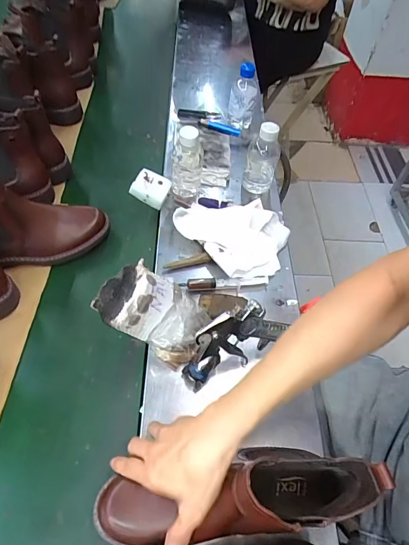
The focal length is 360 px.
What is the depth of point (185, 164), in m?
0.613
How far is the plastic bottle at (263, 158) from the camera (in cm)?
66.5
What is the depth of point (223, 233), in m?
0.584
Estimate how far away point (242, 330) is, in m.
0.448
